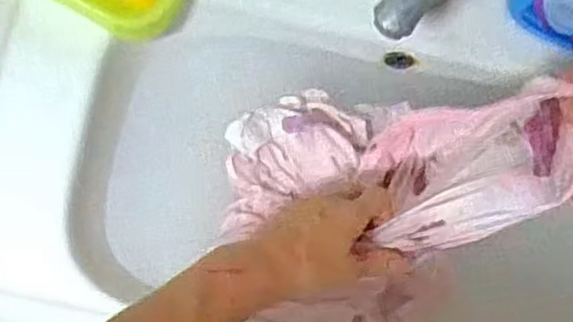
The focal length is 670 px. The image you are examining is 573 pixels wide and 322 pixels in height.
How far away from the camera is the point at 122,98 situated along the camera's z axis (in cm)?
61.2

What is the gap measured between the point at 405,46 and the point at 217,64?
0.583 ft

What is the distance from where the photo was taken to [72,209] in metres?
0.561

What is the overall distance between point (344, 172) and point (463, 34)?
16.6 cm

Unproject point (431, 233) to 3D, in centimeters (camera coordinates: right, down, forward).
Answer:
(10.3, 5.4, 49.4)

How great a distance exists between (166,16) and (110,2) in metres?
0.052

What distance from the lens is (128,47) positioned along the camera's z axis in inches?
23.72

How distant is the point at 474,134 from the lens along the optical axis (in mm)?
546

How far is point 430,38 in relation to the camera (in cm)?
64.3

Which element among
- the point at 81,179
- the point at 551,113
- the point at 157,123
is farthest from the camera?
the point at 157,123

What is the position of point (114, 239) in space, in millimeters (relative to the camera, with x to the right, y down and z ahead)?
(-163, 74, 614)

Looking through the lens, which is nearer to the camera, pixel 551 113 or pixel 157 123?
pixel 551 113

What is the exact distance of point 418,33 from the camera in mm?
640

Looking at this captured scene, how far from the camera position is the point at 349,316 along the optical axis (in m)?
0.608

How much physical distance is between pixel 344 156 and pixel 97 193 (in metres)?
0.226

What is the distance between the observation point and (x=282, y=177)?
0.625 meters

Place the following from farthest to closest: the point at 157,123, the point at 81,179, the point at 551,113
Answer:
the point at 157,123
the point at 81,179
the point at 551,113

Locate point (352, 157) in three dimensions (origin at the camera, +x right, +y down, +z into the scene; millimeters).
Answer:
(57, -1, 612)

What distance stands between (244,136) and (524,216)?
258 millimetres

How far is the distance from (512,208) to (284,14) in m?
0.300

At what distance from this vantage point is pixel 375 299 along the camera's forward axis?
61.7cm

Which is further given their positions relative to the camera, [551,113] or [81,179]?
[81,179]
